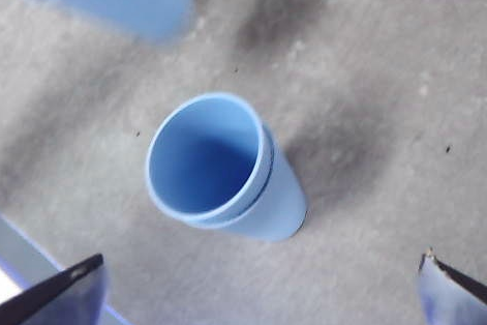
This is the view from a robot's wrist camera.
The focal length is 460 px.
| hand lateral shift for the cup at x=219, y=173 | 3 centimeters left |
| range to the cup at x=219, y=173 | 37 centimeters |
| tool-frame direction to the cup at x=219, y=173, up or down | down |
